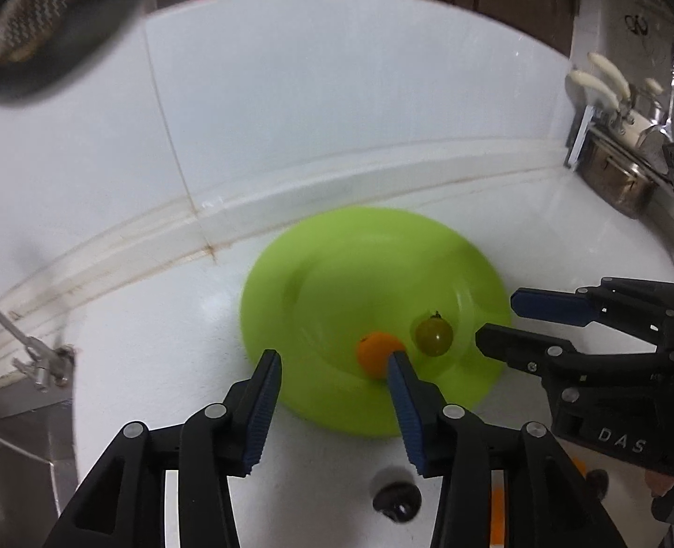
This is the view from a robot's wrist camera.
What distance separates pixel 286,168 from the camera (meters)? 0.279
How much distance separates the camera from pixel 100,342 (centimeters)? 21.0
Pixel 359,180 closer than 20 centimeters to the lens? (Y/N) N
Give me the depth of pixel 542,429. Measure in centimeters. 6.1
